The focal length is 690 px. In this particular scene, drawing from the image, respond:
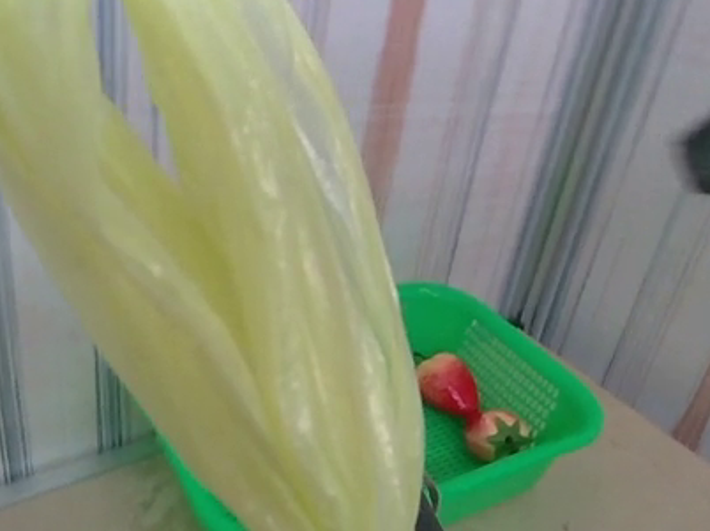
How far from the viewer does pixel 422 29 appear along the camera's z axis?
2.085ft

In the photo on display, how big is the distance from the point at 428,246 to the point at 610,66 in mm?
295

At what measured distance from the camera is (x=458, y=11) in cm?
65.1

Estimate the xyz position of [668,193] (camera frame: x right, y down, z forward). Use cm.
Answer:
(35.6, -8.2, 77.2)

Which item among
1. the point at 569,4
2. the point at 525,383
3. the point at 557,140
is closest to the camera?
the point at 525,383

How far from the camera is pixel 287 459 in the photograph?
2.60 inches

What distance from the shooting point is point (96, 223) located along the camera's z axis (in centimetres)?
7.1

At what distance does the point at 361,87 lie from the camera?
2.052ft

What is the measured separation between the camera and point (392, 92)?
64.9 centimetres

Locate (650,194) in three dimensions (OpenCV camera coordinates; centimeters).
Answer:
(34.4, -8.2, 79.0)

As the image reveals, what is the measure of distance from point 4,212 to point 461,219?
1.590 ft

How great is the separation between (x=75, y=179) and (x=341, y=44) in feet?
1.802

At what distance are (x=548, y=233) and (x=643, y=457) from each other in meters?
0.304

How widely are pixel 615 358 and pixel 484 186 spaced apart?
28.3 cm

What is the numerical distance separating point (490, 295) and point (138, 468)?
499mm

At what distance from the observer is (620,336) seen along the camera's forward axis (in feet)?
2.784

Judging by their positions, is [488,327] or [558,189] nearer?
[488,327]

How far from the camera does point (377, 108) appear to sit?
25.45 inches

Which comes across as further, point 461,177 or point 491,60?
point 461,177

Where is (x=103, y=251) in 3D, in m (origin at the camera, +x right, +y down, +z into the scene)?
(-0.026, -0.001, 0.071)

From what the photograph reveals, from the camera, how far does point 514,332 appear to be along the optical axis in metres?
0.703

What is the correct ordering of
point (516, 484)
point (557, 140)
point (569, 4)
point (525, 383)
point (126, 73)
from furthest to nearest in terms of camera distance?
point (557, 140)
point (569, 4)
point (525, 383)
point (516, 484)
point (126, 73)
